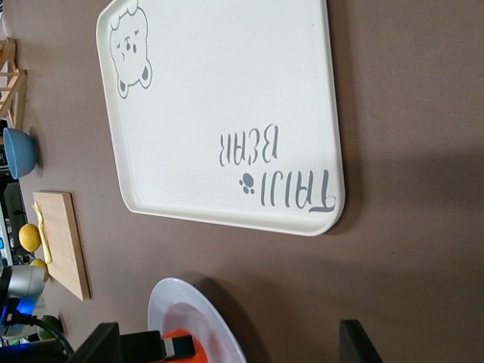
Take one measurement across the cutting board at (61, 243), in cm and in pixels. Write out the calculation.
Physical size ≈ 24.4 cm
Opposite edges: (51, 192), (72, 292)
Size in the image = √((72 - 51)² + (292 - 192)²) = 102 px
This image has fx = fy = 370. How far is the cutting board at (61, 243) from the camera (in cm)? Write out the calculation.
Distance from the camera = focal length × physical size / size in the image = 370 × 24.4 / 102 = 88.5 cm
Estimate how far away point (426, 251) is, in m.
0.223
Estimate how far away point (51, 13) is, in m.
0.682
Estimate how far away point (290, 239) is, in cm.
31.0
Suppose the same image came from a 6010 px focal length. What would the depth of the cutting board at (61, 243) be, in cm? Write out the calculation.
Distance from the camera = focal length × physical size / size in the image = 6010 × 24.4 / 102 = 1437.7 cm
